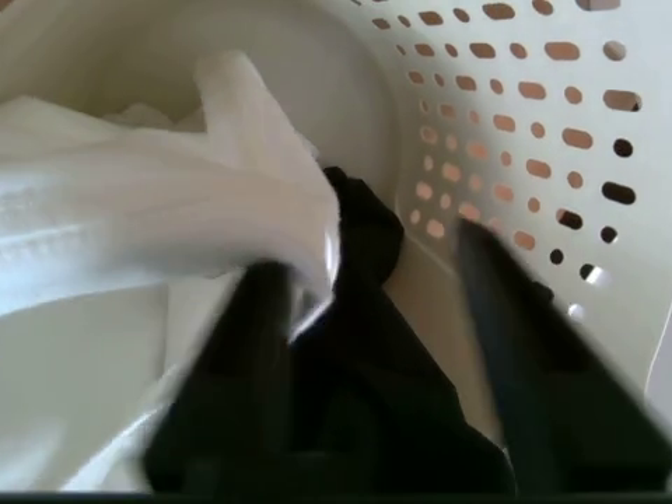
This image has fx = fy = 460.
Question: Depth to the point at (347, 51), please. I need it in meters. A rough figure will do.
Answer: Around 0.44 m.

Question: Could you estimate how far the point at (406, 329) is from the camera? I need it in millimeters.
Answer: The point at (406, 329) sits about 358 mm away.

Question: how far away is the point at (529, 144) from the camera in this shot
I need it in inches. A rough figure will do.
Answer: About 15 in.

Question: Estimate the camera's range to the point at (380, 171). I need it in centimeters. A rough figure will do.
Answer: 53 cm, roughly.

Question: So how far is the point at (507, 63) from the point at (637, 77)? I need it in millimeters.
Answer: I'd say 94 mm.

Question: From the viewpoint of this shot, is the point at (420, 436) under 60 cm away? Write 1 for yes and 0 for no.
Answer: 1

